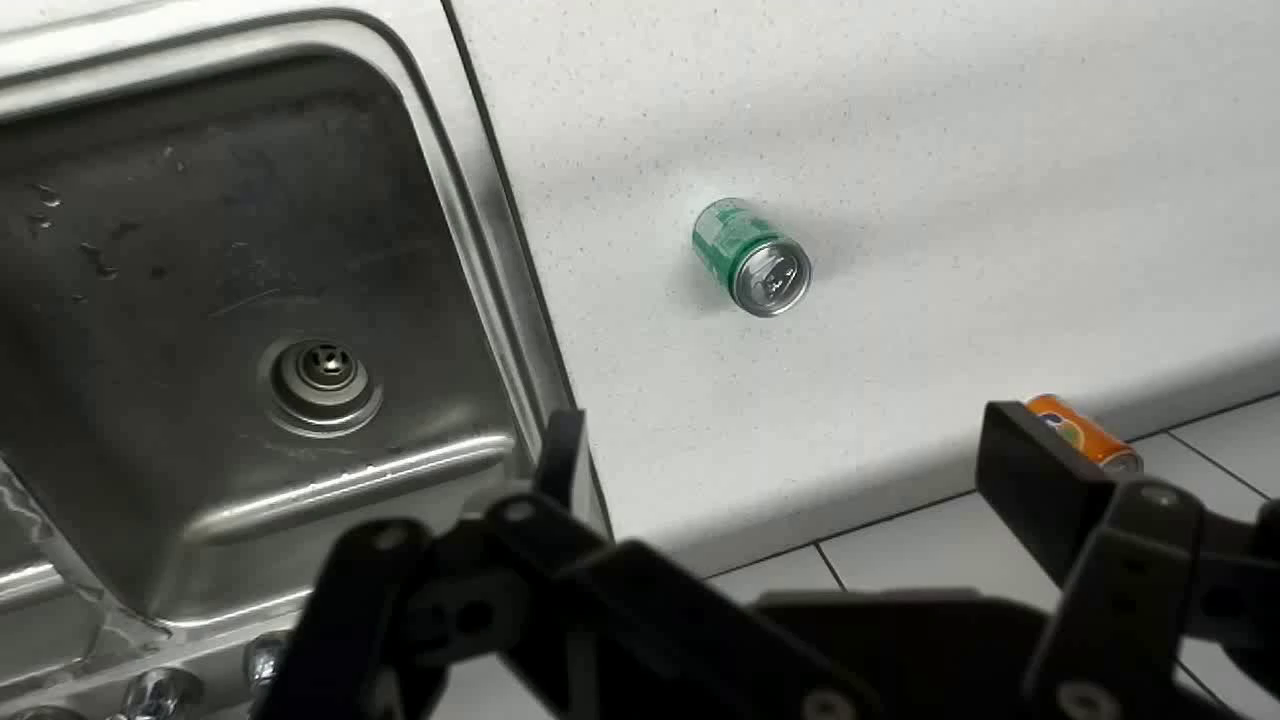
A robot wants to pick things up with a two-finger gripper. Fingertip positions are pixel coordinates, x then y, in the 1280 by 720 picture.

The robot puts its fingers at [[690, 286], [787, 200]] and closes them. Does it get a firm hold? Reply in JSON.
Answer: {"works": true}

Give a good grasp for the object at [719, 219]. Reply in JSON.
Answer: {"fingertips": [[716, 301], [795, 222]]}

